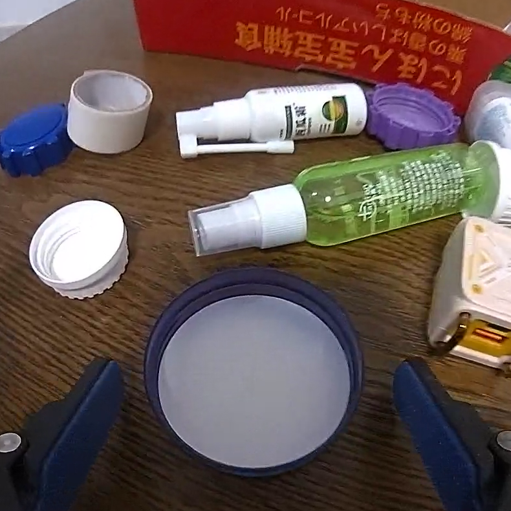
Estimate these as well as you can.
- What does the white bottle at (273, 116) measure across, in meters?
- Around 0.033 meters.
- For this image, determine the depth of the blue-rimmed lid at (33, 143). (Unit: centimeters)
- Around 18.2 centimeters.
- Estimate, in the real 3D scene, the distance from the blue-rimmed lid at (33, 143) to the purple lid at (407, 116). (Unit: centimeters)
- Around 20.2 centimeters.
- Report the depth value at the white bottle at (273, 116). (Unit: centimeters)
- Around 18.3 centimeters.
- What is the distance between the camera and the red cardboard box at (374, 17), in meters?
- Around 0.200 meters.
